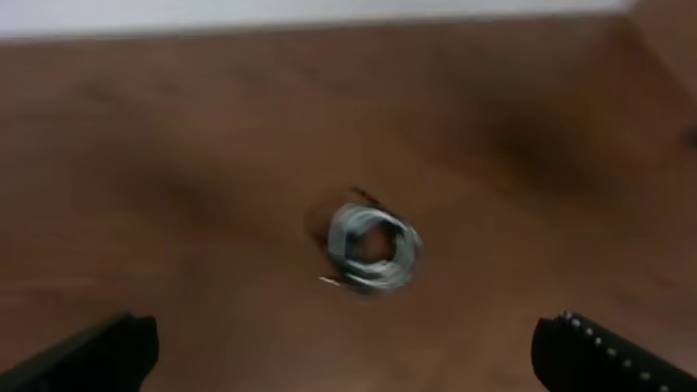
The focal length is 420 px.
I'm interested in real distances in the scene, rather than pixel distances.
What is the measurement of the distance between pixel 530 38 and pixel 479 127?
29.4 centimetres

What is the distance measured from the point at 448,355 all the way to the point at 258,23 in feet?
1.762

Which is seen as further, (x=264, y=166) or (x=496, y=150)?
(x=496, y=150)

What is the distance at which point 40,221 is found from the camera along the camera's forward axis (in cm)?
43.7

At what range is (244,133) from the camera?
0.550 meters

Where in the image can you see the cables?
(347,236)

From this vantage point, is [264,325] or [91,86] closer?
[264,325]

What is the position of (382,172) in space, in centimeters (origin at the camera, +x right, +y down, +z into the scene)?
(4.7, -3.2, 57.4)

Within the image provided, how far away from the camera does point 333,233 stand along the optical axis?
0.512 meters

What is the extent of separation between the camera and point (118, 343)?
89 mm

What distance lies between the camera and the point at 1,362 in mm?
372

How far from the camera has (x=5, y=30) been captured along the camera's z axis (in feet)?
1.718

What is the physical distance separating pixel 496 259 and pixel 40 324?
0.509 m

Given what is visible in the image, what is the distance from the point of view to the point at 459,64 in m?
0.723

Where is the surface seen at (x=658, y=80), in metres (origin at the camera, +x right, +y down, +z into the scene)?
(0.641, -0.238, 0.857)

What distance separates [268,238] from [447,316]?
0.747ft

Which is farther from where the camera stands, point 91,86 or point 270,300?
point 91,86

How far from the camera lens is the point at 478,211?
0.581 meters
